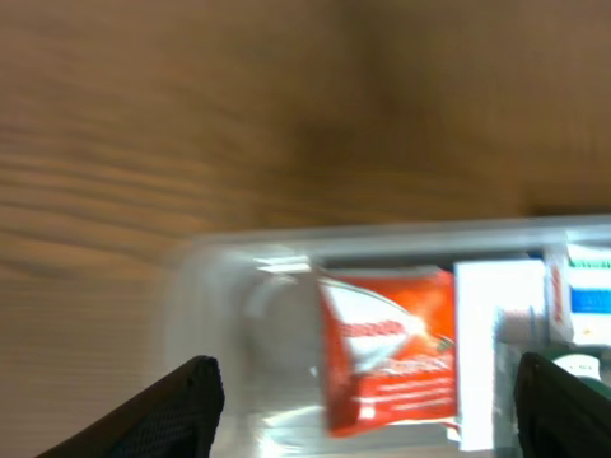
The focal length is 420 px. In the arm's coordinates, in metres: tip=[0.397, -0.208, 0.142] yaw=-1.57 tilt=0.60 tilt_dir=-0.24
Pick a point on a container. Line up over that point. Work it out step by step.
Container: pixel (241, 307)
Spot straight below the gripper: (313, 318)
Gap right in the image ≈ -0.042 m
Gap up in the image ≈ 0.007 m
Image right, in the arm's axes = (cos(yaw), sin(yaw)) = (cos(-1.57), sin(-1.57)) = (0.001, -1.000)
Image up, in the arm's axes = (-sin(yaw), cos(yaw)) = (1.000, 0.001)
Move = gap right × image right + gap up × image up = -0.042 × (0.001, -1.000) + 0.007 × (1.000, 0.001) = (0.007, 0.042) m
Target = tip + move = (0.397, -0.208) + (0.007, 0.042) = (0.404, -0.166) m
Distance to move = √(0.007² + 0.042²) = 0.043 m
Lined up before the move (within 0.02 m)? 0.043 ≥ 0.02, so no
